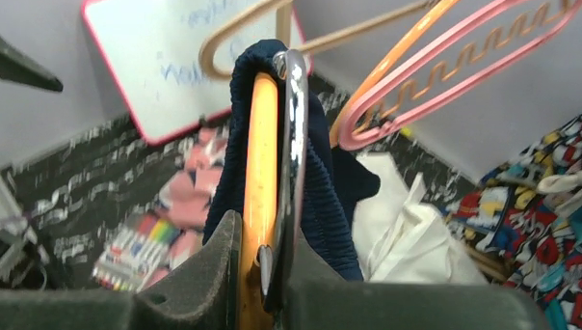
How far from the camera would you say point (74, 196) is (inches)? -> 31.1 inches
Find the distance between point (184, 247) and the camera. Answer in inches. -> 27.6 inches
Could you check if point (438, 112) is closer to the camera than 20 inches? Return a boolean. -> False
